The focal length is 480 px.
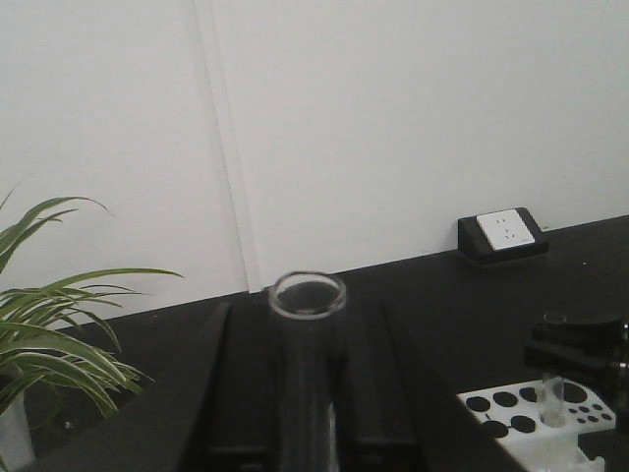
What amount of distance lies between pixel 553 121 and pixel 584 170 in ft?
0.461

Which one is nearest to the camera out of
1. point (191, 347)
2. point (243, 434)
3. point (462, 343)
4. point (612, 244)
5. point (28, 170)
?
point (243, 434)

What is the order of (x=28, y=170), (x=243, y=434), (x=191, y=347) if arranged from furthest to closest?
1. (x=28, y=170)
2. (x=191, y=347)
3. (x=243, y=434)

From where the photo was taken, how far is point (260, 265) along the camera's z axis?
96.2 centimetres

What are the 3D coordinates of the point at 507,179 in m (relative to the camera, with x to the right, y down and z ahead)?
(0.417, -0.077, 1.003)

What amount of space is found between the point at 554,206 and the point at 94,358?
94.2 cm

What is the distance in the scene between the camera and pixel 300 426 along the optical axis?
0.292ft

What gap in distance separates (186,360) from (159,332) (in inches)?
32.75

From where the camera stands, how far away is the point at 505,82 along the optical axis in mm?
931

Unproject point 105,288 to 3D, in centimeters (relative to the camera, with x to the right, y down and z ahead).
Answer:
(-37.1, 13.3, 90.2)

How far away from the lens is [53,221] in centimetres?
85.4

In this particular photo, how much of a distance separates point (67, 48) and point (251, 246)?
0.456 meters

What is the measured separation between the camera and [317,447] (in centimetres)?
9.0

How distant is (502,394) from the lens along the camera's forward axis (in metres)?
0.503

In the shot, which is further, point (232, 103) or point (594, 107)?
point (594, 107)

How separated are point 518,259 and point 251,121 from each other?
58.2cm

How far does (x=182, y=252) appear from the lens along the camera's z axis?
92.1 cm

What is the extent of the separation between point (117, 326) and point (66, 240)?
18.3 centimetres

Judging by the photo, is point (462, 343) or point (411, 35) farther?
point (411, 35)

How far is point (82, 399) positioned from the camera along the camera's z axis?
72.1 centimetres

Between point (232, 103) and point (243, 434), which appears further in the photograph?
point (232, 103)

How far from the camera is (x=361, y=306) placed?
11.2 centimetres

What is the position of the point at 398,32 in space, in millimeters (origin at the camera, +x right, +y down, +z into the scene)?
(165, -327, 861)
